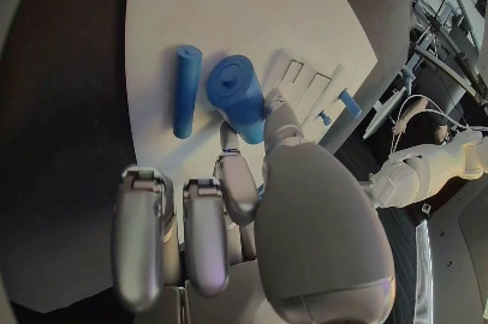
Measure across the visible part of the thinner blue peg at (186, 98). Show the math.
Real span ≈ 5.4 cm
Edges: (185, 138), (189, 46)
Apparent span = √((189 − 185)² + (138 − 46)²) = 92 px
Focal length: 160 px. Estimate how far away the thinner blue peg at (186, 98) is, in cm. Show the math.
Depth = focal length × real span / apparent span = 160 × 5.4 / 92 = 9.4 cm
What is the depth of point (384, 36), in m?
0.219
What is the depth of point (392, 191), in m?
0.286
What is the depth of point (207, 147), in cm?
15.6
